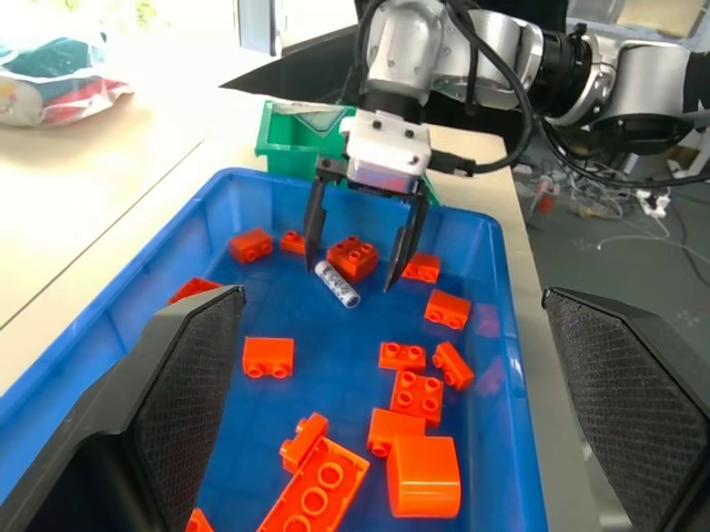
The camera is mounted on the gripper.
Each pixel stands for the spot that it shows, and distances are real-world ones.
[INFO] the spot at pixel [220, 258] → the spot at pixel [575, 356] length: 30.3 cm
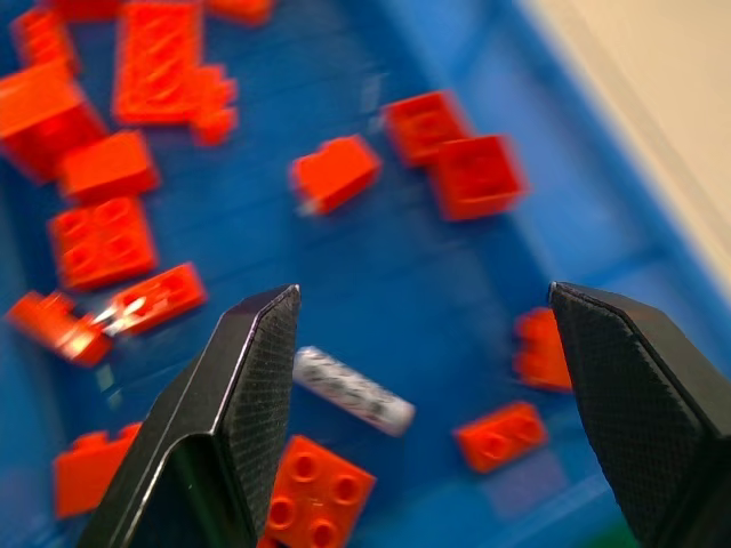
[INFO] the spot at pixel [271, 254] → the spot at pixel [455, 257] length: 7.9 cm
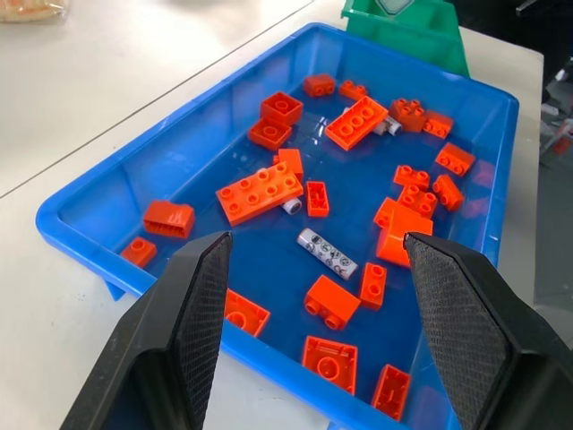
[INFO] the spot at pixel [316, 56] → the spot at pixel [205, 145] length: 19.8 cm
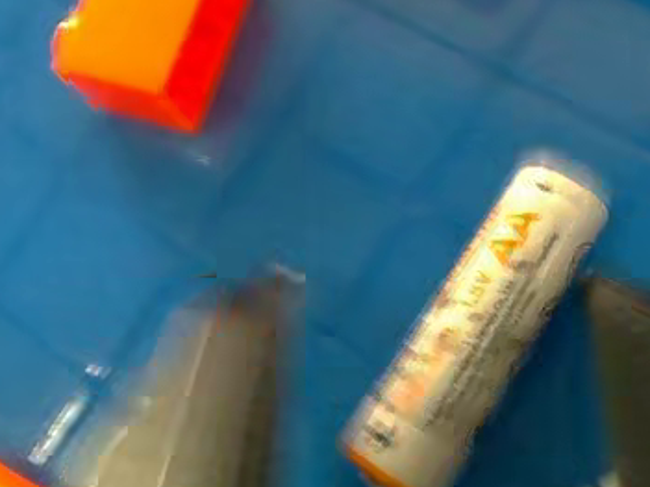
[INFO] the spot at pixel [475, 36] → the spot at pixel [45, 193] length: 8.4 cm
